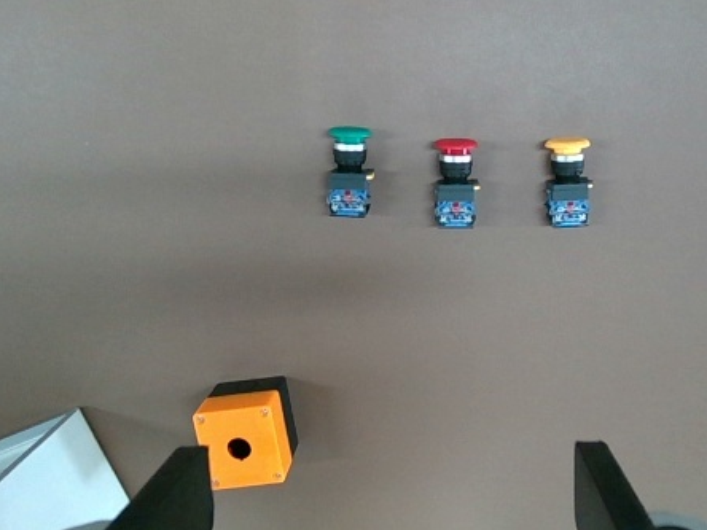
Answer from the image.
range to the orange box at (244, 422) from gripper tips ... 17.4 inches
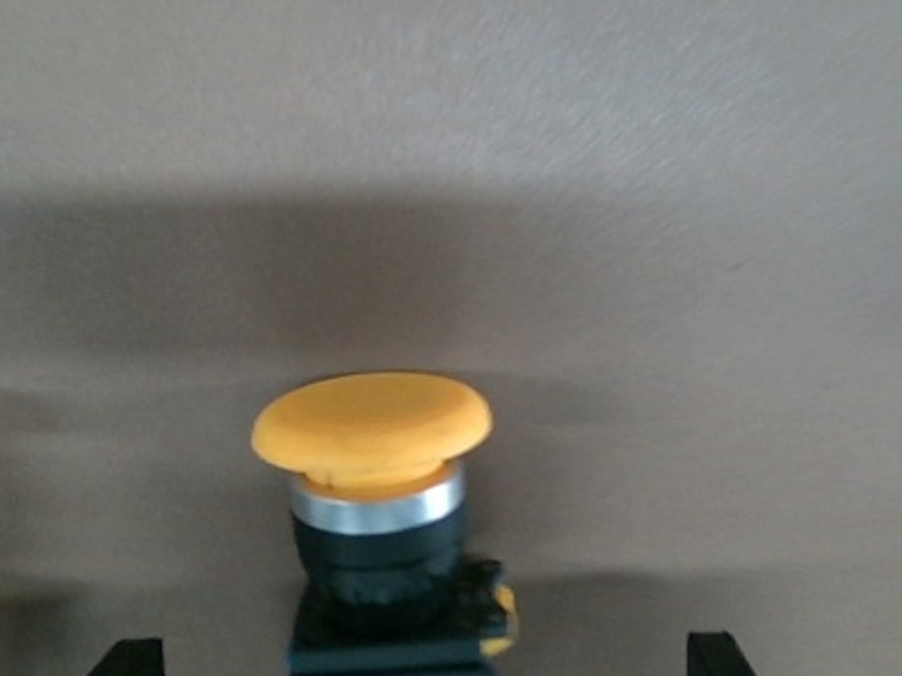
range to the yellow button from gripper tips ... 1.8 inches
